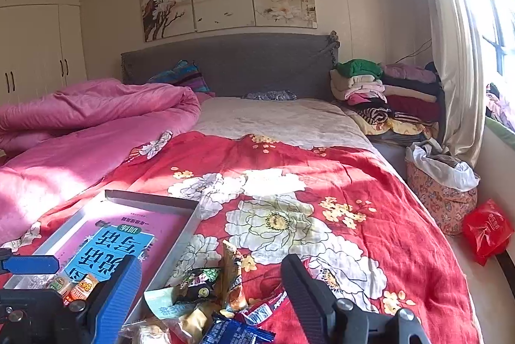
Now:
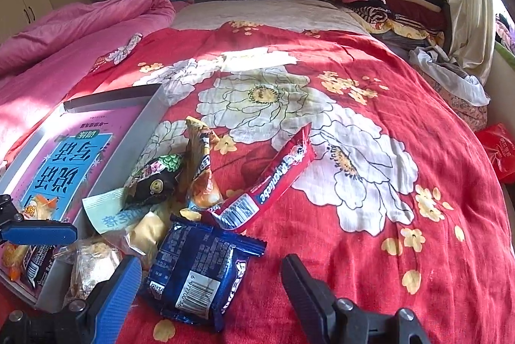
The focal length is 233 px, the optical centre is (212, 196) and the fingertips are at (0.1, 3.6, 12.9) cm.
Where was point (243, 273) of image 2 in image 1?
out of view
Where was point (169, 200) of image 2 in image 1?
[208, 301]
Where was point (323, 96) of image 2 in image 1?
[322, 225]
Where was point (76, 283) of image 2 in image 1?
out of view
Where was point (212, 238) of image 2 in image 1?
[242, 330]
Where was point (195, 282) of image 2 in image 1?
out of view
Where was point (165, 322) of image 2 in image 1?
out of view
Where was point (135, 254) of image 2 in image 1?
[184, 336]
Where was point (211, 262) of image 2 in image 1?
out of view
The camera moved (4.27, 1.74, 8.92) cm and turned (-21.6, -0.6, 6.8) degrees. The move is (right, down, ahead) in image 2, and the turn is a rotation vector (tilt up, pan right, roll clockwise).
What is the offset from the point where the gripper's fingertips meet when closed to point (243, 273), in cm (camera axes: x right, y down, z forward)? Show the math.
In image 1: out of view, so can't triangulate
Depth by eye: about 14.7 cm
Right of the camera: about 2.0 cm
Down from the camera: about 5.1 cm
Offset = (right, down, depth) - fingertips = (2.0, 5.1, 14.7) - (0.1, 3.6, 12.9) = (1.9, 1.5, 1.8) cm
If I closed now, would that point be between the fingertips? no
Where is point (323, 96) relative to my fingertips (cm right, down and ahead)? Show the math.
In image 1: (322, 225)
Lens distortion: too large to triangulate
Depth by eye: about 23.6 cm
Right of the camera: about 13.2 cm
Down from the camera: about -11.9 cm
Offset = (right, down, depth) - fingertips = (13.2, -11.9, 23.6) - (0.1, 3.6, 12.9) = (13.1, -15.5, 10.7) cm
If I closed now, would that point be between the fingertips? no
